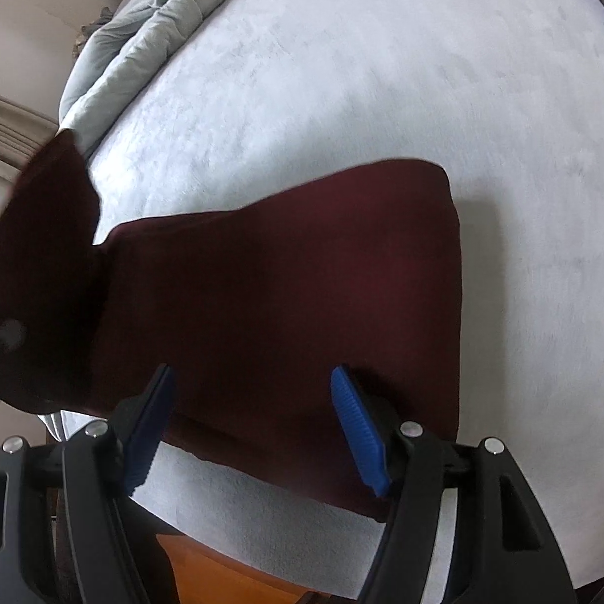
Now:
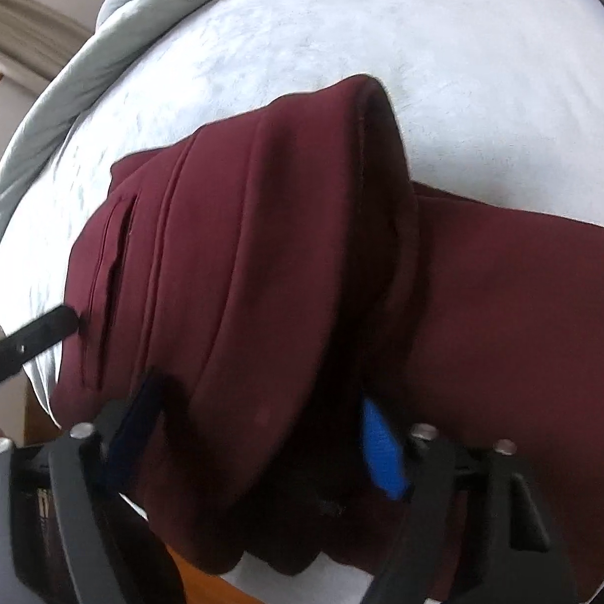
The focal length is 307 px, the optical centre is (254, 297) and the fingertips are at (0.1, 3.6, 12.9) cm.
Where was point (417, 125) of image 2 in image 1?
[242, 171]
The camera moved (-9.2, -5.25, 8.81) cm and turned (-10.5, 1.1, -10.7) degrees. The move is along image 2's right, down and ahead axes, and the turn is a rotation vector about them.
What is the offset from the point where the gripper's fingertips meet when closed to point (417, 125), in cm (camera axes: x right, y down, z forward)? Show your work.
In image 1: (242, 171)
Lens distortion: too large to triangulate
Estimated depth ≈ 14.8 cm
Right of the camera ≈ 10.1 cm
Down from the camera ≈ -10.6 cm
Offset = (right, down, depth) - fingertips = (10.1, -10.6, 14.8) - (0.1, 3.6, 12.9) = (10.0, -14.2, 1.9) cm
Is that point where the fingertips would close? no
